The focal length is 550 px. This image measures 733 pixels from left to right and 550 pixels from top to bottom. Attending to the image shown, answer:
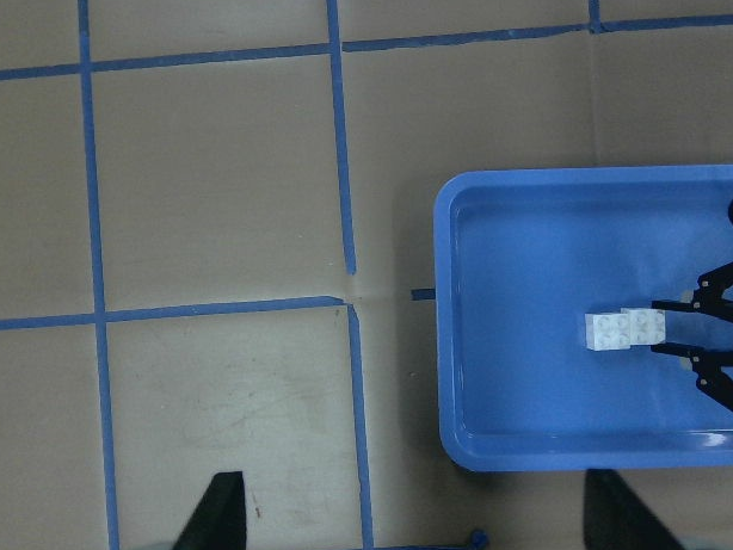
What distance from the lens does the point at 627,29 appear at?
1.700 feet

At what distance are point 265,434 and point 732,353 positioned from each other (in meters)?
0.404

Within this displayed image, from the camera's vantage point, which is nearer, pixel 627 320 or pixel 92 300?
pixel 627 320

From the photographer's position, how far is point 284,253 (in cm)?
52.6

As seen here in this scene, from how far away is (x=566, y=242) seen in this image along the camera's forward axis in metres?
0.515

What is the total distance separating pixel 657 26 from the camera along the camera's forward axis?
517 millimetres

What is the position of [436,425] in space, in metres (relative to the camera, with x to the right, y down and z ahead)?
(0.065, 0.141, 0.517)

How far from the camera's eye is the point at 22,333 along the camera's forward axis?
0.532m

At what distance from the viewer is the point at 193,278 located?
1.733ft

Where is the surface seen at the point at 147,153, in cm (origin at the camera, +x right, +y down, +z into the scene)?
(-20.9, -11.6, 53.2)

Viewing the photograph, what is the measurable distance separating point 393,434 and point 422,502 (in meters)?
0.069

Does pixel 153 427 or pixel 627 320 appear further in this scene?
pixel 153 427

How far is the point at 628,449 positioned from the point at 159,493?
433mm

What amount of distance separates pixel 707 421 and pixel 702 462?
0.148 feet

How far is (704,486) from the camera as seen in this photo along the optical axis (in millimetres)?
507

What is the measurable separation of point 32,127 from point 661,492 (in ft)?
2.258

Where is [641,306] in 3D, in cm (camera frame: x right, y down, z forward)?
(25.6, 2.9, 51.2)

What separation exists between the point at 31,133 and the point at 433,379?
1.481 ft

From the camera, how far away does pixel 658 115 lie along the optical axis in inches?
20.30

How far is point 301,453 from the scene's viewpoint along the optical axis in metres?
0.521
